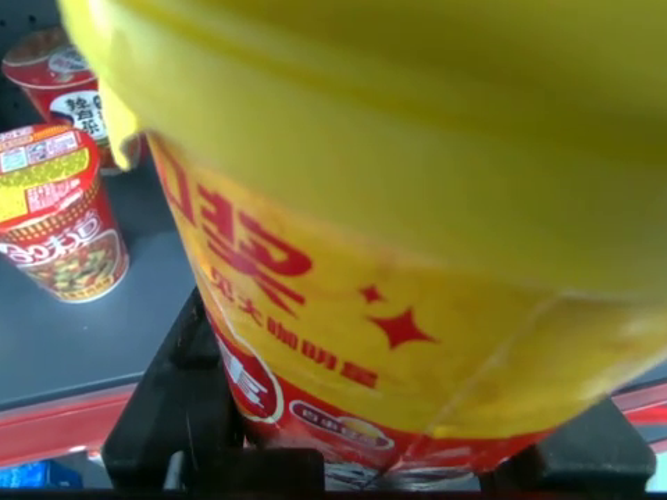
Prompt: Tell me the distance from the viewpoint to the spot at column 49, row 446.
Response: I'd say 29.5 cm.

Prompt: Tell me the distance from the viewpoint to the spot at column 14, row 328.
Response: I'd say 31.6 cm.

Prompt: Tell me the distance from the viewpoint to the spot at column 4, row 300.
Response: I'd say 32.9 cm.

Prompt: Tell me the distance from the viewpoint to the spot at column 24, row 299.
Response: I'd say 33.0 cm.

